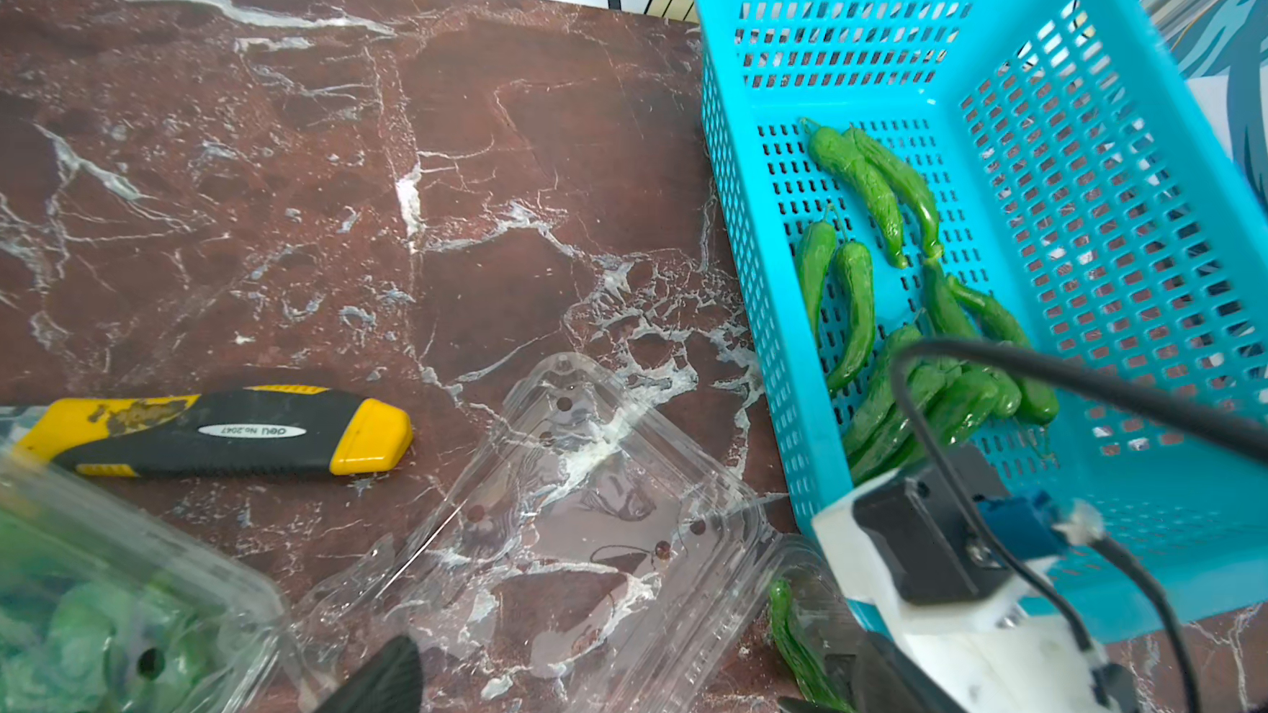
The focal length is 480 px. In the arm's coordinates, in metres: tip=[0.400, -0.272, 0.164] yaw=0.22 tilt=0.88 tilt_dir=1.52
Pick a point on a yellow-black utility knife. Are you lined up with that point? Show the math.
Yellow-black utility knife: pixel (269, 428)
Going straight down, the gripper lands at: (540, 611)
Error right in the image ≈ -0.118 m
Error up in the image ≈ 0.067 m
Image right, in the arm's axes = (cos(yaw), sin(yaw)) = (cos(0.22), sin(0.22)) = (0.976, 0.218)
Image up, in the arm's axes = (-sin(yaw), cos(yaw)) = (-0.218, 0.976)
Move = error right × image right + error up × image up = -0.118 × (0.976, 0.218) + 0.067 × (-0.218, 0.976) = (-0.130, 0.040) m
Goal = tip + move = (0.400, -0.272) + (-0.130, 0.040) = (0.270, -0.232) m
Length of the move = √((-0.130)² + 0.040²) = 0.136 m
Lined up (within 0.02 m)? 0.136 ≥ 0.02, so no
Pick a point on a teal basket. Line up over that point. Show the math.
Teal basket: pixel (994, 59)
Going straight down, the gripper lands at: (540, 611)
Error right in the image ≈ 0.280 m
Error up in the image ≈ 0.329 m
Image right, in the arm's axes = (cos(yaw), sin(yaw)) = (cos(0.22), sin(0.22)) = (0.976, 0.218)
Image up, in the arm's axes = (-sin(yaw), cos(yaw)) = (-0.218, 0.976)
Move = error right × image right + error up × image up = 0.280 × (0.976, 0.218) + 0.329 × (-0.218, 0.976) = (0.202, 0.382) m
Goal = tip + move = (0.400, -0.272) + (0.202, 0.382) = (0.602, 0.110) m
Length of the move = √(0.202² + 0.382²) = 0.432 m
Already lined up (within 0.02 m)? 0.432 ≥ 0.02, so no
